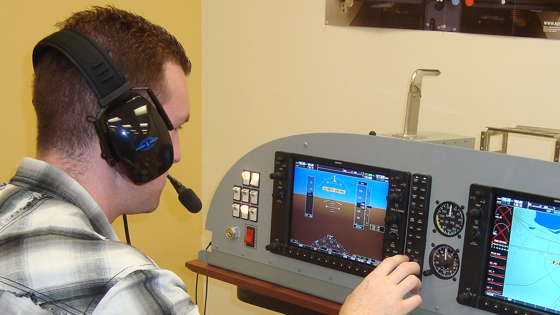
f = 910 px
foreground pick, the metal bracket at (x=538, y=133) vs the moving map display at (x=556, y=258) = moving map display
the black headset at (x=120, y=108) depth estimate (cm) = 116.5
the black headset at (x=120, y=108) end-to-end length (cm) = 22.5
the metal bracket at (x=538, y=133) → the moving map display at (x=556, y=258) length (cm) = 28.9
